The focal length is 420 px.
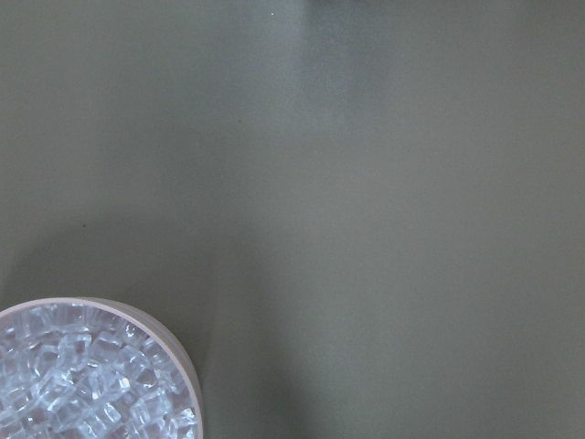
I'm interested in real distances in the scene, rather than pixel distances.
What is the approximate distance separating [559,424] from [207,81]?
1.510 ft

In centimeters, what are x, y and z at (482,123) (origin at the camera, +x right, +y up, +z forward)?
(17.3, 8.6, 38.7)

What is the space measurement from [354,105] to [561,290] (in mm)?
258

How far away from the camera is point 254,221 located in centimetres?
39.2

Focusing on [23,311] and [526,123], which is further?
[526,123]

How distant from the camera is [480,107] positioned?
387 millimetres

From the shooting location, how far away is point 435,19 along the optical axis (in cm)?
38.5

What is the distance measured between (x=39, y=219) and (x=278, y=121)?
240mm

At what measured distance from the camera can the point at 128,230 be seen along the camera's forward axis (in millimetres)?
393

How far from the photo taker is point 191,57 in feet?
1.271

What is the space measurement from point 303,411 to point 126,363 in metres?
0.169

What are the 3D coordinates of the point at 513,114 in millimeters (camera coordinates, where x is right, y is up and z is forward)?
(201, 95, 387)

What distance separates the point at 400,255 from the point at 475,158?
112 mm

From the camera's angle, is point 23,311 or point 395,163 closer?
point 23,311

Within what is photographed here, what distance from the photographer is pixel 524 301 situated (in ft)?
1.288

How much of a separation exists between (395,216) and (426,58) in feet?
0.482

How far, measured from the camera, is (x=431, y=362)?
0.395 metres

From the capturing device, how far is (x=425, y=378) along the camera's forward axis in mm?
396

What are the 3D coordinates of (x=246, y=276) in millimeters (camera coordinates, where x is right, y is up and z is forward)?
(-44, -55, 394)

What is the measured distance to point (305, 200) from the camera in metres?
0.391
